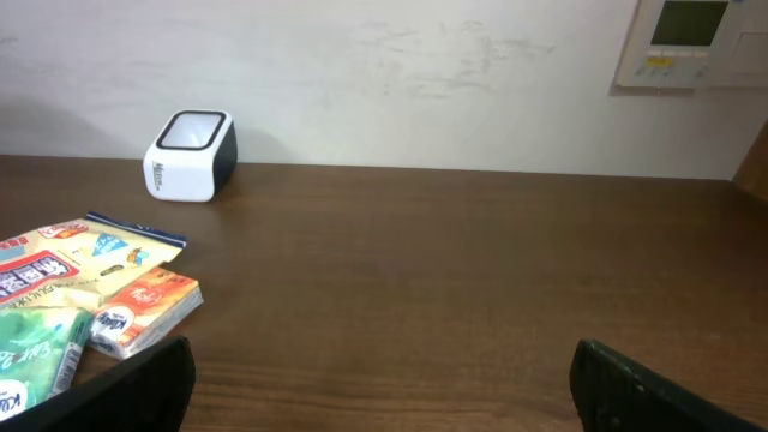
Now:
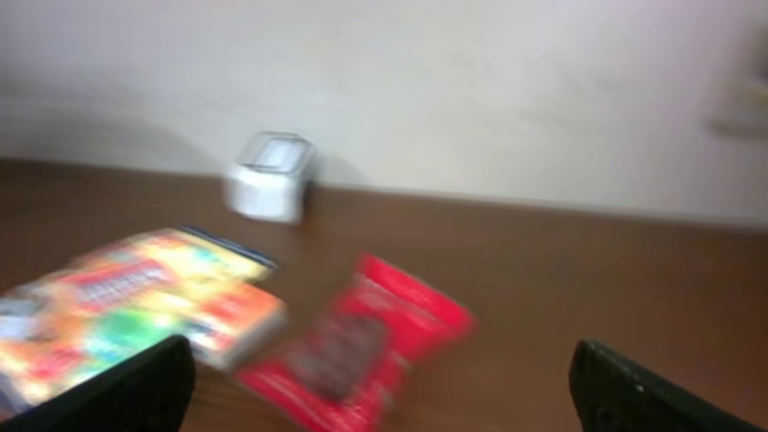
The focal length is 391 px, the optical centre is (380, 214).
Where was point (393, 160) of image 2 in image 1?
[317, 131]
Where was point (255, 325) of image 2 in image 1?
[169, 311]
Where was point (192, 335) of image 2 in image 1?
[96, 329]
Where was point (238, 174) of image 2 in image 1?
[146, 153]
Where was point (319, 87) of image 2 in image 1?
[232, 55]
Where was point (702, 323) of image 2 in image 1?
[605, 267]
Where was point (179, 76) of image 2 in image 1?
[66, 44]
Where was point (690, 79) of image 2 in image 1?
[593, 42]
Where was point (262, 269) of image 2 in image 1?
[177, 252]
